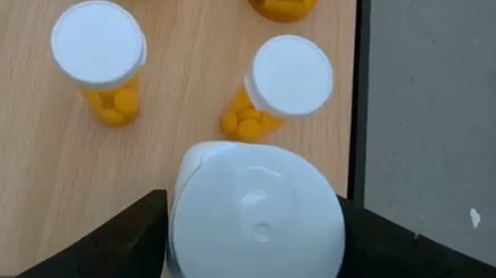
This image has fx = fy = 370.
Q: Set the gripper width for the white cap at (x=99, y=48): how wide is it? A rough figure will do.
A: 3 cm
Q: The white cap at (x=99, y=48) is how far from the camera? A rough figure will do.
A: 11 cm
